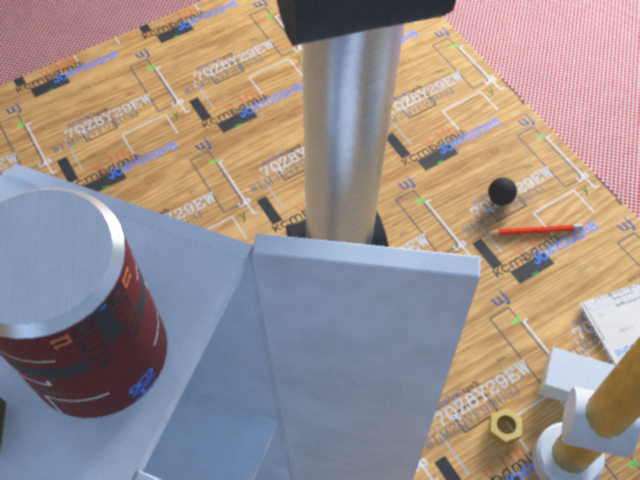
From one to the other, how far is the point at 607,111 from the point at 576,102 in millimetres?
92

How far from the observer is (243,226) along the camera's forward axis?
1.18m

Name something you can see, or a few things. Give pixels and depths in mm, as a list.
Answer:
- ball (502, 191): 1159 mm
- can (75, 304): 322 mm

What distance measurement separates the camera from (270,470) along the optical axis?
0.89 metres

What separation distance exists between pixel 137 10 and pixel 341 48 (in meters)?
2.17

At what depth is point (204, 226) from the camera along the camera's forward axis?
3.882 feet

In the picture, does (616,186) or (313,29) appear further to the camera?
(616,186)

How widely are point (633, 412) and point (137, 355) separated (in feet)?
1.81

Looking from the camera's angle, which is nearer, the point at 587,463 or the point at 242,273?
the point at 242,273

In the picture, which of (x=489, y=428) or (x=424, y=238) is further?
(x=424, y=238)

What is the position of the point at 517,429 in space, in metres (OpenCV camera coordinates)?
(0.249, 0.239, 0.996)

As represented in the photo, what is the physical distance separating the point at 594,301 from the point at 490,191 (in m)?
0.22

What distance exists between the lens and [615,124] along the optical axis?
228.6cm

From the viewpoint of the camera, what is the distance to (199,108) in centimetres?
130.1

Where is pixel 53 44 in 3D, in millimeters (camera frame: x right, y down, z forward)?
(-839, -616, 2489)

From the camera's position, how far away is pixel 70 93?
1323mm

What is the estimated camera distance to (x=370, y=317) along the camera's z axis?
0.51 m

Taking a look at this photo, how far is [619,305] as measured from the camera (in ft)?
3.59
